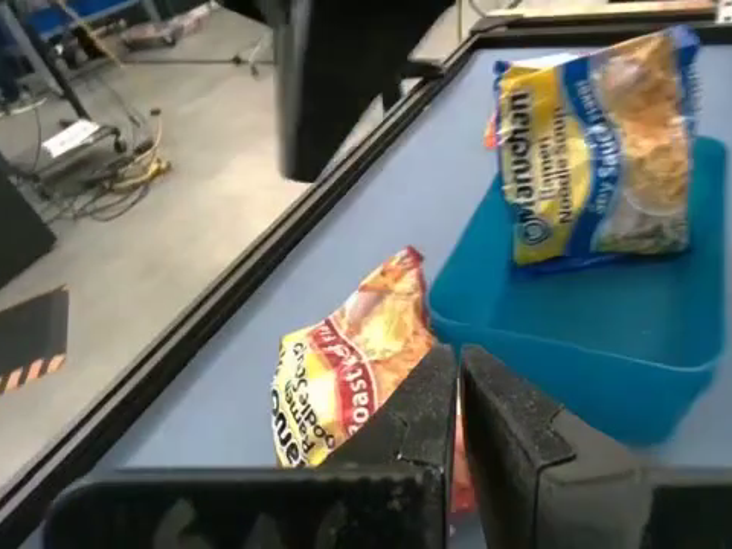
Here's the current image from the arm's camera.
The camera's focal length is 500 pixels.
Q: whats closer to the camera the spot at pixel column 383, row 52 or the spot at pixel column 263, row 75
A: spot at pixel column 383, row 52
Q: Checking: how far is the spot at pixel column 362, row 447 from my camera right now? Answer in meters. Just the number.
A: 0.06
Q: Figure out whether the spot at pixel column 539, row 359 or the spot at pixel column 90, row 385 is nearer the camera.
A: spot at pixel column 539, row 359
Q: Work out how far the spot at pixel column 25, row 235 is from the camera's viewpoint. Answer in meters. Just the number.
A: 2.25
